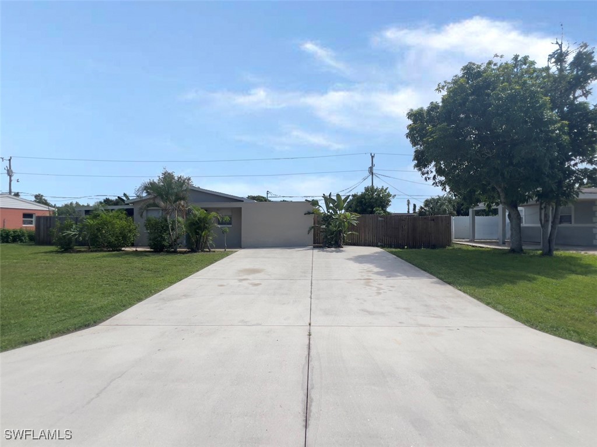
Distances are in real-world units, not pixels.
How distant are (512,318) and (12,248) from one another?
24.6m

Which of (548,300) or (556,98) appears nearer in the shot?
(548,300)

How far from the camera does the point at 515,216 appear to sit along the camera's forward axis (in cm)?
1777

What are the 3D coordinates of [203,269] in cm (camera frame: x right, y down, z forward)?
(-310, 149, 1317)

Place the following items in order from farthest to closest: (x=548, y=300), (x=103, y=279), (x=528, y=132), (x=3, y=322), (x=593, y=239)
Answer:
(x=593, y=239) → (x=528, y=132) → (x=103, y=279) → (x=548, y=300) → (x=3, y=322)

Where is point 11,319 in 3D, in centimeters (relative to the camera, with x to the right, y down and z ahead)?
(-530, 178, 747)

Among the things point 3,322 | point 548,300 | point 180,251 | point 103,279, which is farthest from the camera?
point 180,251

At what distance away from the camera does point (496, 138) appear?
15594 mm

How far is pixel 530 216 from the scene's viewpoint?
93.3 ft

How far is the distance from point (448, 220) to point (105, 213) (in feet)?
57.3

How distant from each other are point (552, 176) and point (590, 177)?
2.62 metres

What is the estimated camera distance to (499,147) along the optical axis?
51.5 ft

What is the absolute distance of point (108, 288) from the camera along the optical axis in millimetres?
10203

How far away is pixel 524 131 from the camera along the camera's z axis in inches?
553

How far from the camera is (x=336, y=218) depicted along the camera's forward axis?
1956 centimetres

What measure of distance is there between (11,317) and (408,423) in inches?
294

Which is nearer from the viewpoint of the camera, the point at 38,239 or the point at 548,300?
the point at 548,300

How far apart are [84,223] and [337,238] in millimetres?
12454

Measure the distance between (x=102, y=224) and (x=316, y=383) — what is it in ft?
58.5

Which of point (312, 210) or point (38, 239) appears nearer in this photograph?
point (312, 210)

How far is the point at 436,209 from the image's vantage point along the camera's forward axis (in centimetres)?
3722

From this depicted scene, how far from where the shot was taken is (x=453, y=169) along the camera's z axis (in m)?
16.3

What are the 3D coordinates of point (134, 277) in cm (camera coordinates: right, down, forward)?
(-477, 157, 1176)
